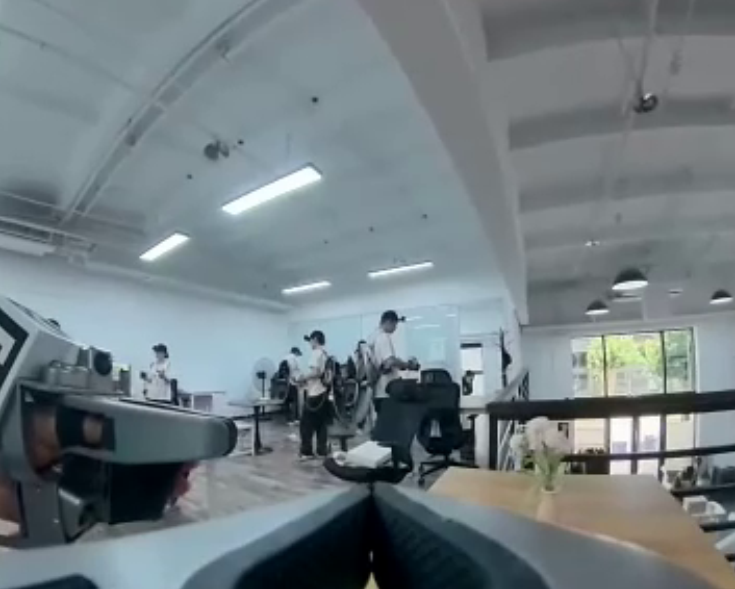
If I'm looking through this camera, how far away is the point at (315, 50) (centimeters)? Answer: 229.5 centimeters
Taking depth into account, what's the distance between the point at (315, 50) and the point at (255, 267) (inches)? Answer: 186.9 inches
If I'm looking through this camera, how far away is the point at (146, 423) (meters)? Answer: 0.140 meters
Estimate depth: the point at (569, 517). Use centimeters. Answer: 63.5 centimeters
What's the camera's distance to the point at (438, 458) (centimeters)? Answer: 286.4 centimeters
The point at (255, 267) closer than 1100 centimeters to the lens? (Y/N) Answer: Y
